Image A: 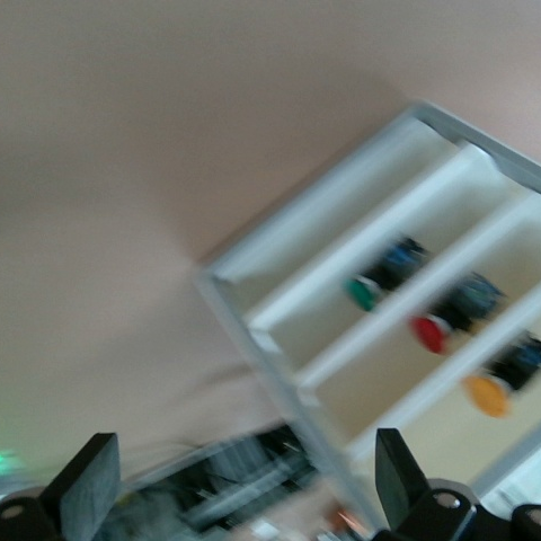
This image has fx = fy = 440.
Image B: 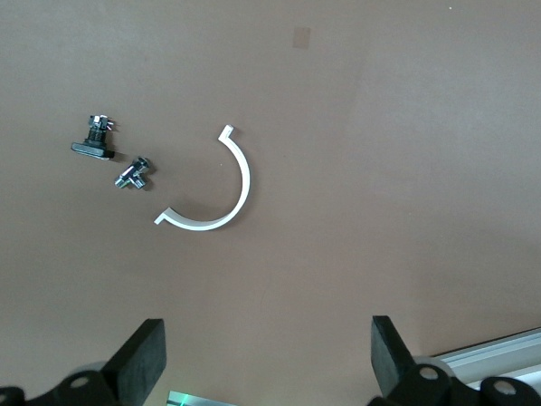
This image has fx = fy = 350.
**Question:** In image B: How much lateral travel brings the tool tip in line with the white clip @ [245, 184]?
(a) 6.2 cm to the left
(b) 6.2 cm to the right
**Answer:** a

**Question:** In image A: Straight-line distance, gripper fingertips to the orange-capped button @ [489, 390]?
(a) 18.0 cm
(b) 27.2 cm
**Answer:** b

